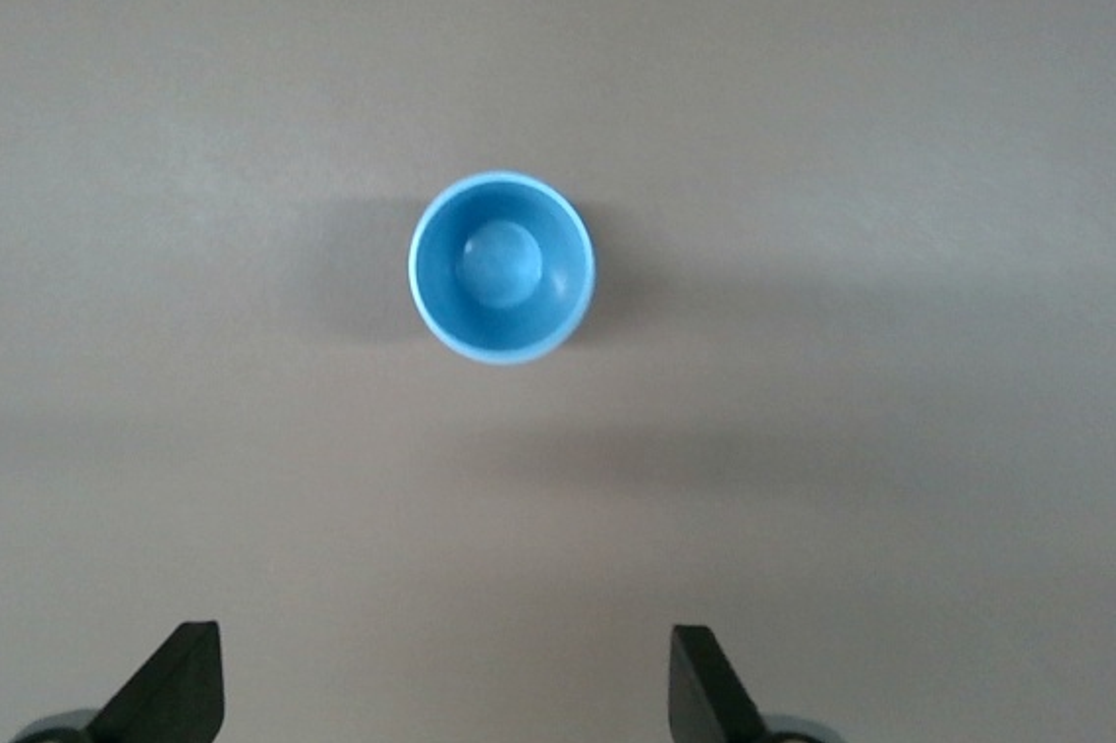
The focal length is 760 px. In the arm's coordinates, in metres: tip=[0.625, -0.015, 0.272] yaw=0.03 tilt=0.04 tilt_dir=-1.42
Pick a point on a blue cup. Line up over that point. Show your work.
Blue cup: pixel (502, 264)
Where the gripper would land: (473, 428)
Error right in the picture ≈ 0.019 m
Error up in the picture ≈ 0.091 m
Picture right, in the arm's axes = (cos(yaw), sin(yaw)) = (cos(0.03), sin(0.03)) = (1.000, 0.030)
Picture up, in the arm's axes = (-sin(yaw), cos(yaw)) = (-0.030, 1.000)
Move = error right * picture right + error up * picture up = 0.019 * (1.000, 0.030) + 0.091 * (-0.030, 1.000) = (0.016, 0.092) m
New position = tip + move = (0.625, -0.015) + (0.016, 0.092) = (0.641, 0.077) m
Distance to move = sqrt(0.016^2 + 0.092^2) = 0.093 m
Lined up already (within 0.02 m)? 0.093 >= 0.02, so no
